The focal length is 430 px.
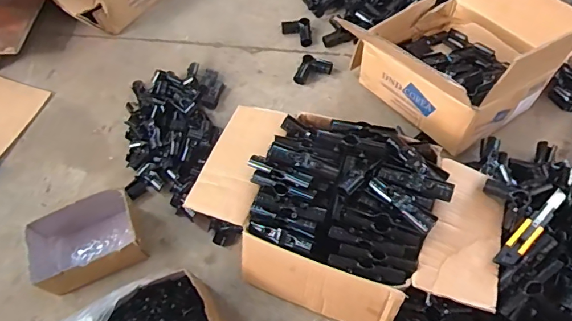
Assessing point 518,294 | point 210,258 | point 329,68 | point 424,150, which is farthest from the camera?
point 329,68

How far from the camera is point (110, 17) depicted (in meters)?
1.235

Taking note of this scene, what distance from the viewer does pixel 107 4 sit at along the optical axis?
120.9 centimetres

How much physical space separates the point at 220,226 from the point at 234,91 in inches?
15.26

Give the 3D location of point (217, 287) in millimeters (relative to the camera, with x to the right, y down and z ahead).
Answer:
(-141, 262, 897)

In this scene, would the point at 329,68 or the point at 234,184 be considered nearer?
the point at 234,184

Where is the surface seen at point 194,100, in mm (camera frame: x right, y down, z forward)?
(-232, -153, 1105)

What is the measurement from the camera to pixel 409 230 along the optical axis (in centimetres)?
74.8

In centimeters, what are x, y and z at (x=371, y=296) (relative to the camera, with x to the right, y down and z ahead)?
(14.9, 23.8, 75.7)

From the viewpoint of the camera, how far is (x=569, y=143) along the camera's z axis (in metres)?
0.994

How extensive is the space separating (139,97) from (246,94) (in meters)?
0.272

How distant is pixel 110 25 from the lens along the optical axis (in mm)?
1259

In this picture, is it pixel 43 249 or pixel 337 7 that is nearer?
pixel 43 249

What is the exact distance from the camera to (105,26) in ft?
4.124

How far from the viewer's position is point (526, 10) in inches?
42.64

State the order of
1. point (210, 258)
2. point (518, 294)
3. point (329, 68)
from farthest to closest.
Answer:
1. point (329, 68)
2. point (210, 258)
3. point (518, 294)

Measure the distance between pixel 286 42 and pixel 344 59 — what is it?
0.172 m

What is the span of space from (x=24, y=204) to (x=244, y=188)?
59.8 cm

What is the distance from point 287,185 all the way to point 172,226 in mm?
328

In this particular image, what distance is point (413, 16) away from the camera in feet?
3.559

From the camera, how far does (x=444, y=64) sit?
1037mm

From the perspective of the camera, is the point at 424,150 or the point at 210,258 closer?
the point at 424,150

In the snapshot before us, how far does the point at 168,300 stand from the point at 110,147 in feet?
1.544
